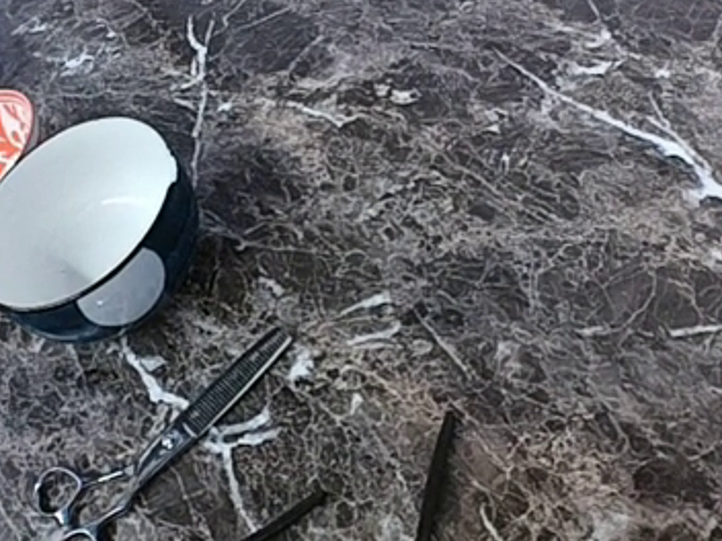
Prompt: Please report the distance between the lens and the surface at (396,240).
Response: 32.9 centimeters

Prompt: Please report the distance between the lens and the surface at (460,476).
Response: 26.3 centimeters

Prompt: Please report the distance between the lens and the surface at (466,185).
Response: 33.7 centimeters

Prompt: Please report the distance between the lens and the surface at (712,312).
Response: 27.3 centimeters

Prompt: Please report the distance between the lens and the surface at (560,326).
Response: 28.7 centimeters

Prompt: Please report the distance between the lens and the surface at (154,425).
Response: 30.4 centimeters

